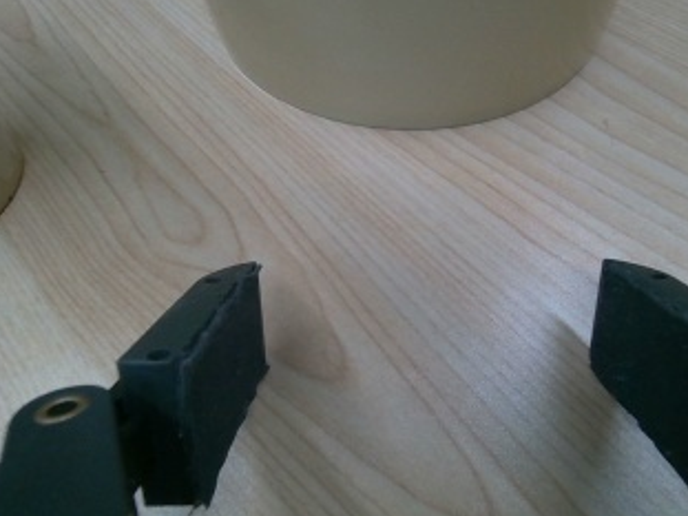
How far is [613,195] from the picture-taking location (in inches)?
4.71

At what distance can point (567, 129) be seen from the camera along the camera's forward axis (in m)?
0.132

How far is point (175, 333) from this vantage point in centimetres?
6.6

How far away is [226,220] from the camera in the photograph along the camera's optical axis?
0.412ft

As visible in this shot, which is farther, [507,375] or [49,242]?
[49,242]

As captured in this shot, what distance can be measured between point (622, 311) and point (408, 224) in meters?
0.056

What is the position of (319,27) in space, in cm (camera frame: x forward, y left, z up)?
(11.5, 0.6, 5.5)

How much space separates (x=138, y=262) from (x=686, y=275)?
13.2cm

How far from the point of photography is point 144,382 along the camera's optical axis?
6.0 centimetres

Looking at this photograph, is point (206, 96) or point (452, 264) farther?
point (206, 96)

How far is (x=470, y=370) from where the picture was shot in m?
0.101

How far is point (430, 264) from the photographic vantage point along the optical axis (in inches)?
4.50

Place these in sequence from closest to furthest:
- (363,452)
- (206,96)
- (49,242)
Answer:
(363,452)
(49,242)
(206,96)

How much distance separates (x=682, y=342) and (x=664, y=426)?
0.014m

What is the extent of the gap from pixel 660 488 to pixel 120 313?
4.68 inches

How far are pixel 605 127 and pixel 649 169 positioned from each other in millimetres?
18

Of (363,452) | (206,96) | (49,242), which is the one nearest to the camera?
(363,452)

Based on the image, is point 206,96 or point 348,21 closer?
point 348,21

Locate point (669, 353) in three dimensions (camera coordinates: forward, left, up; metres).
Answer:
(0.066, -0.047, -0.014)

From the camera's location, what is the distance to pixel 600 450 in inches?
3.56

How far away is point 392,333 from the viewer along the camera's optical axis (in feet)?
0.349

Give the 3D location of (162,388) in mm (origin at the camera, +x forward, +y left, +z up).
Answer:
(60, 22, -16)
